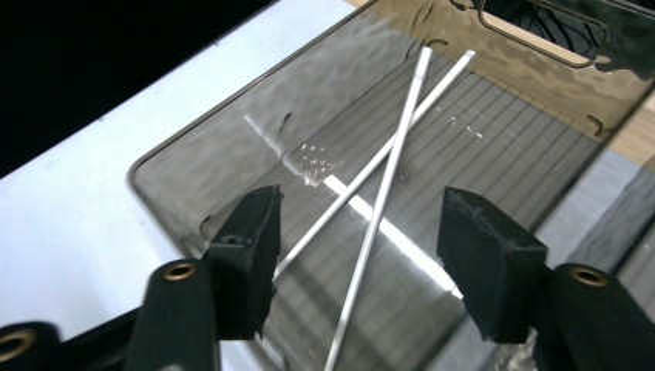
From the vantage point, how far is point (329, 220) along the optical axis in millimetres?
223

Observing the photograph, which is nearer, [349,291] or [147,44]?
[349,291]

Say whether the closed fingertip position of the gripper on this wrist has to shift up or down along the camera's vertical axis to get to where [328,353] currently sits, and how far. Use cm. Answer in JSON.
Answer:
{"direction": "down", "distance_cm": 8.5}

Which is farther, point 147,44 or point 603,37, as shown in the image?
point 147,44

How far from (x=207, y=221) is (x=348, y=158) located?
108mm

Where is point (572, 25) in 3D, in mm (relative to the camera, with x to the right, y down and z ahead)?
(156, -102, 210)

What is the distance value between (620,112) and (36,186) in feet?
1.411

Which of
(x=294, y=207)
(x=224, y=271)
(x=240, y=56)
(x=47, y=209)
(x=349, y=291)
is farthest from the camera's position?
(x=240, y=56)

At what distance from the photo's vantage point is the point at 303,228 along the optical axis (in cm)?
22.3

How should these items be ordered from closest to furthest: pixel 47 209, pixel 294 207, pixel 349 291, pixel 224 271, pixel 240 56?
pixel 224 271, pixel 349 291, pixel 294 207, pixel 47 209, pixel 240 56

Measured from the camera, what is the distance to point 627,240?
196 millimetres

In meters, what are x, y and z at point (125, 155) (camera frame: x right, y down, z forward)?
(-0.163, -0.025, 0.271)

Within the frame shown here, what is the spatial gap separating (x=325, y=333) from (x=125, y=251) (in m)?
0.149

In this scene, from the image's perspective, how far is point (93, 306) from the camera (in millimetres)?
215

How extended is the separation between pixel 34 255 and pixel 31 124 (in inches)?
5.09

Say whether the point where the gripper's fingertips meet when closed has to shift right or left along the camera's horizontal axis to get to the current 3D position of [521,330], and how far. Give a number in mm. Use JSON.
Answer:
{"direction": "right", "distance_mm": 34}

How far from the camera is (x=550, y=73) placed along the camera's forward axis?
0.779 feet

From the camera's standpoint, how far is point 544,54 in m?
0.235

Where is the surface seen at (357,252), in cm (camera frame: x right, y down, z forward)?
(2.0, 4.1, 21.1)

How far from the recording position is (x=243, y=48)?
316mm

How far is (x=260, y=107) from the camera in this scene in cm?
20.5

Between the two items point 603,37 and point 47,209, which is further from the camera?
point 47,209

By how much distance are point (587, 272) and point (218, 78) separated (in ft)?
0.990

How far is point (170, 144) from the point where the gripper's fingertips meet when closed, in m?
0.113

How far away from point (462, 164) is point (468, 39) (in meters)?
0.112

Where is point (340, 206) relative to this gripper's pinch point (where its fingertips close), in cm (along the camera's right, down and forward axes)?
(0.1, 0.5, 11.4)

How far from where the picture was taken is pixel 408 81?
271 millimetres
